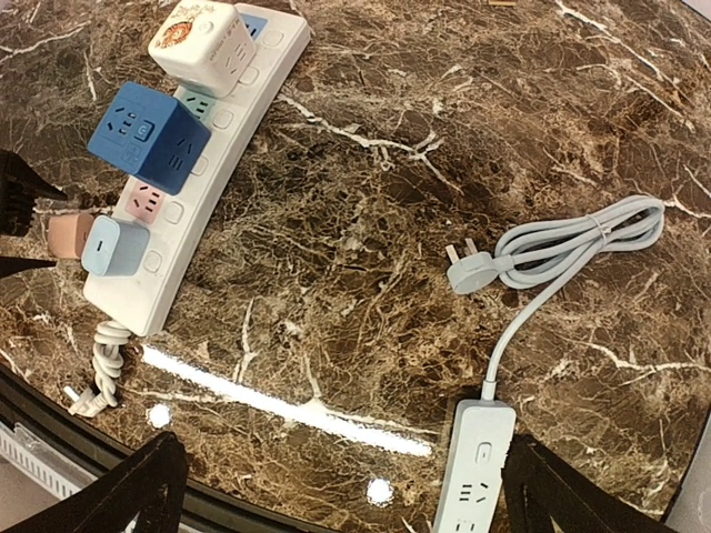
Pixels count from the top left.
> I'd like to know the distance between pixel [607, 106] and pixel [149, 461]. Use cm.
Roughly 42.2cm
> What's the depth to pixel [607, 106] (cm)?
Roughly 28.7cm
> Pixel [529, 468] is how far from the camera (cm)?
Roughly 7.9cm
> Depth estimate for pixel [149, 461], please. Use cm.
Roughly 7.5cm
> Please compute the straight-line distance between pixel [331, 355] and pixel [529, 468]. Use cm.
Roughly 22.1cm
